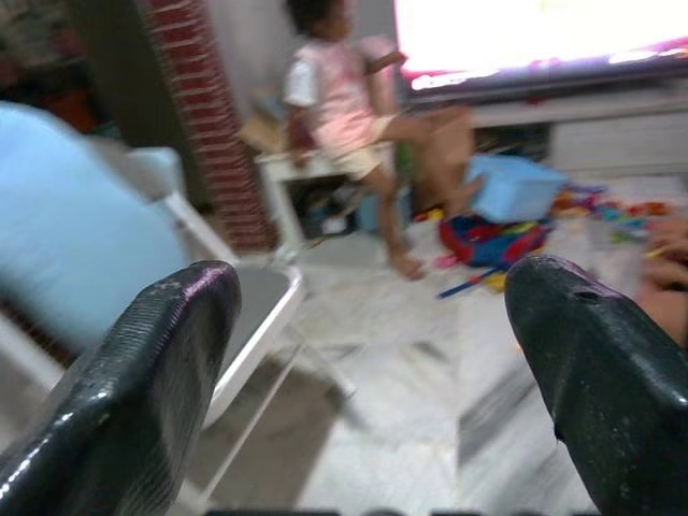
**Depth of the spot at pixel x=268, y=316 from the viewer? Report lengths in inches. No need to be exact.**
I'd say 32 in.

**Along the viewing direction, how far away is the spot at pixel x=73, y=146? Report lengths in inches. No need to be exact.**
Roughly 31 in from the viewpoint.

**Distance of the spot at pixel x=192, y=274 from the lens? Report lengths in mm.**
Around 85 mm.

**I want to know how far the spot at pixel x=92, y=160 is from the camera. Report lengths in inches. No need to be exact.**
Its depth is about 32 in.

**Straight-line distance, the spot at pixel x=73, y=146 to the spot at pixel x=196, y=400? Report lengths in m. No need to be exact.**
I'd say 0.89 m.

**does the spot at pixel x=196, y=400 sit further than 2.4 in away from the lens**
Yes.

